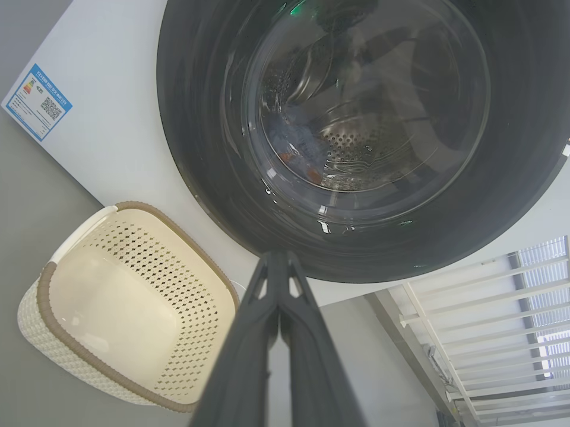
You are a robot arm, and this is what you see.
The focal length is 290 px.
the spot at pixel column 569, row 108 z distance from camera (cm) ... 26.4
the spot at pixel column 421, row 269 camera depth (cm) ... 41.4
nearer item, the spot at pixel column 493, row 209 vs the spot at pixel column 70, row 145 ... spot at pixel column 493, row 209
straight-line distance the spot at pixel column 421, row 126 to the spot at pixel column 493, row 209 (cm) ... 13.6
